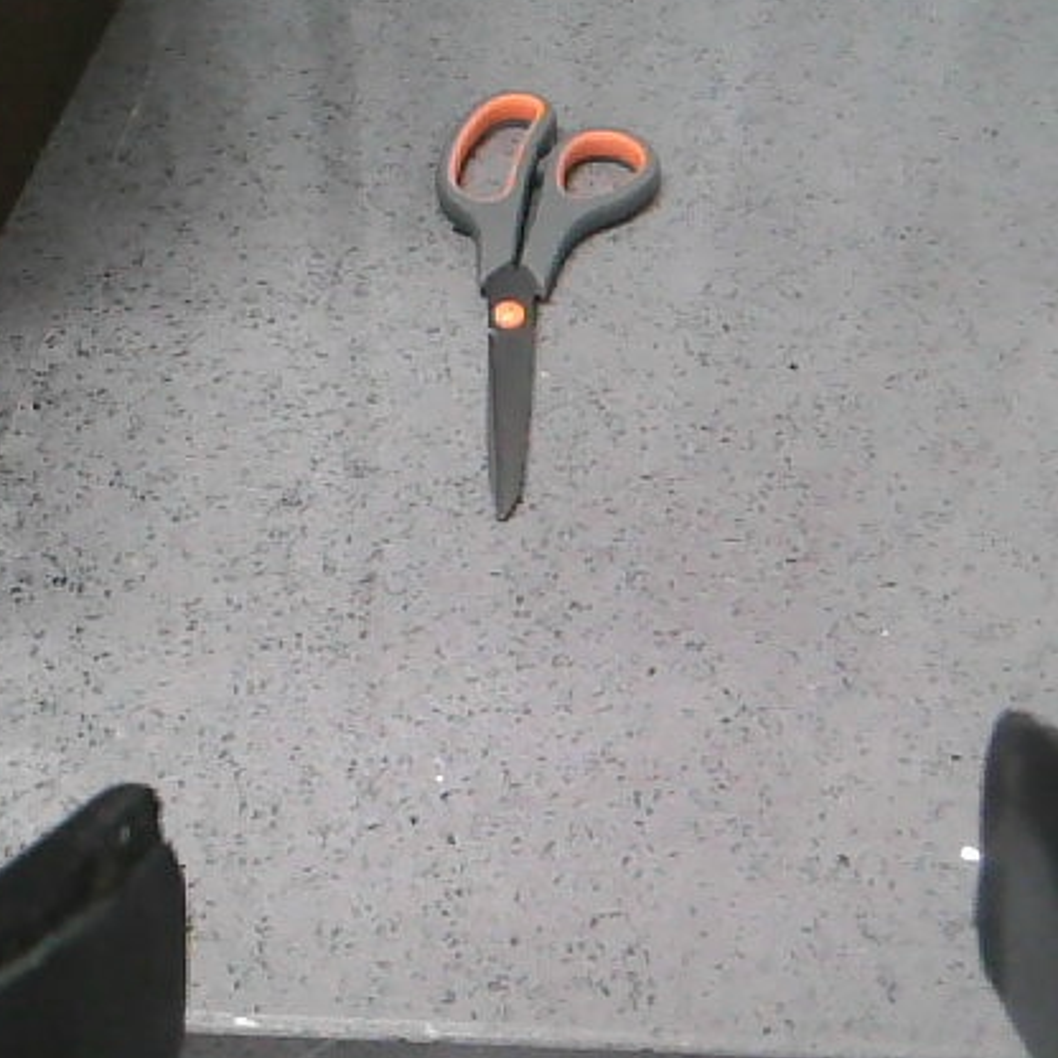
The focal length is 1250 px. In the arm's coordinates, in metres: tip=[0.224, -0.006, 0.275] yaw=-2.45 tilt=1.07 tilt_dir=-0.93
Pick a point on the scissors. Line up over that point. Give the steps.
Scissors: pixel (525, 227)
Spot straight below the gripper: below the image
Gap right in the image ≈ -0.005 m
Gap up in the image ≈ 0.312 m
Image right, in the arm's axes = (cos(yaw), sin(yaw)) = (cos(-2.45), sin(-2.45)) = (-0.770, -0.638)
Image up, in the arm's axes = (-sin(yaw), cos(yaw)) = (0.638, -0.770)
Move = gap right × image right + gap up × image up = -0.005 × (-0.770, -0.638) + 0.312 × (0.638, -0.770) = (0.203, -0.237) m
Target = tip + move = (0.224, -0.006) + (0.203, -0.237) = (0.427, -0.243) m
Length of the move = √(0.203² + (-0.237)²) = 0.312 m
Lined up before moving (within 0.02 m)? 0.312 ≥ 0.02, so no
